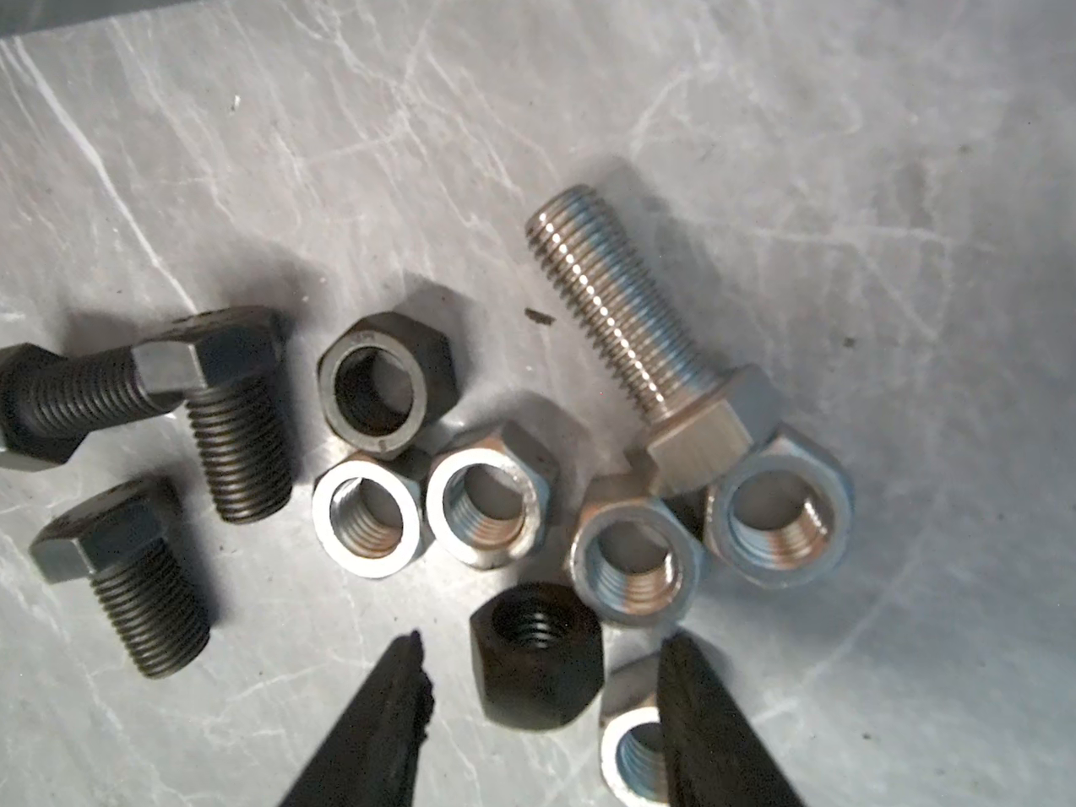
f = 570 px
What's the actual width across the black nut near (534, 632)? (Unit: cm)
2.3

